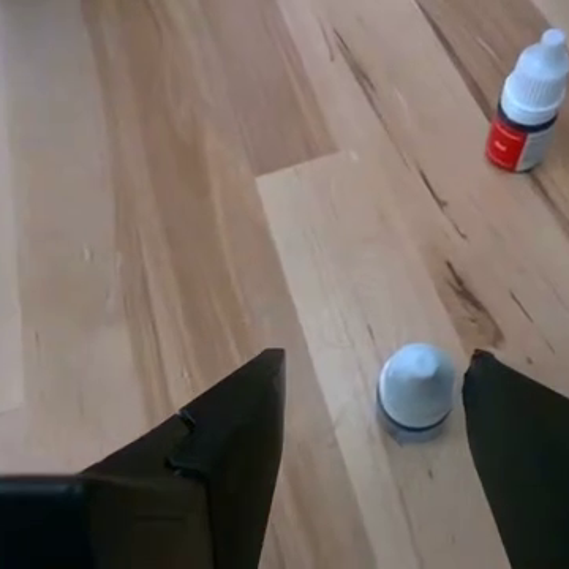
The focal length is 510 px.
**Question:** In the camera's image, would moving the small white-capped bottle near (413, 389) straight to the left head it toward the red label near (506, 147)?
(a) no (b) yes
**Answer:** a

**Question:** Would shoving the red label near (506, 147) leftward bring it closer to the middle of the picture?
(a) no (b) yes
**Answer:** b

